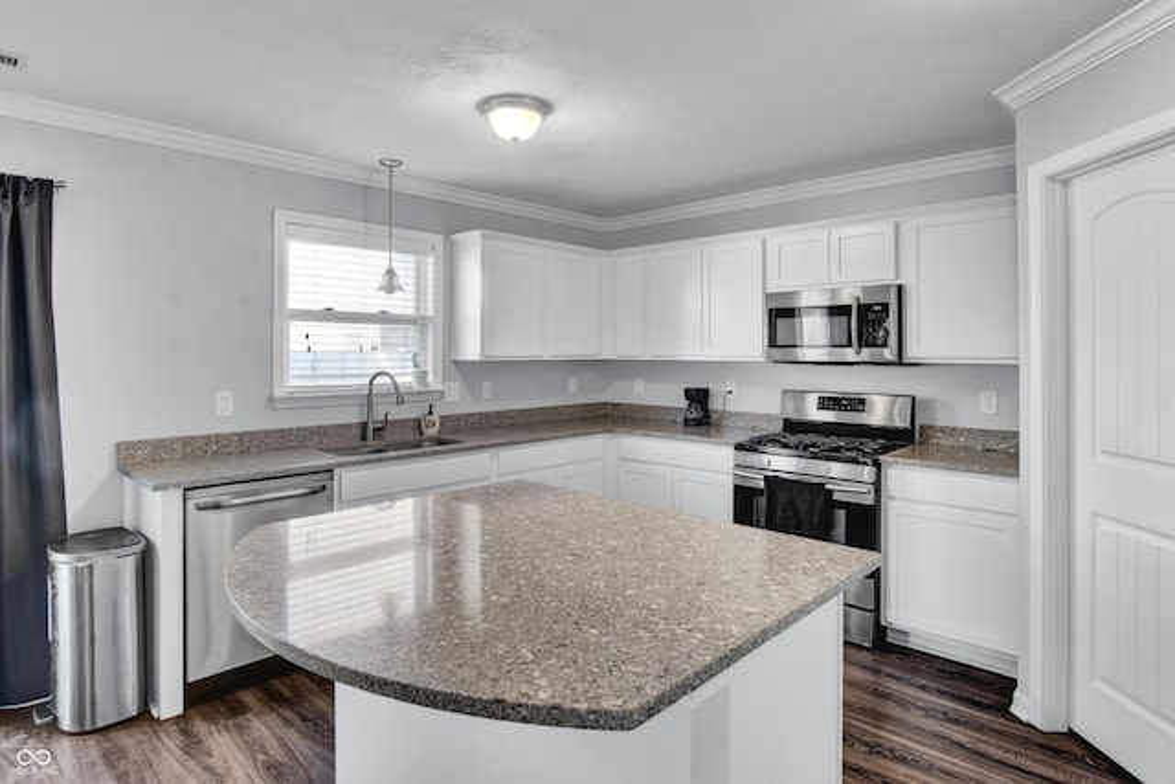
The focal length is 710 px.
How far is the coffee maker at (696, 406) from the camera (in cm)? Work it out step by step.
Edges: (696, 387), (696, 426)
Real span ≈ 26.6 cm
Apparent span = 426 − 387 = 39 px
Depth = focal length × real span / apparent span = 710 × 26.6 / 39 = 484.3 cm
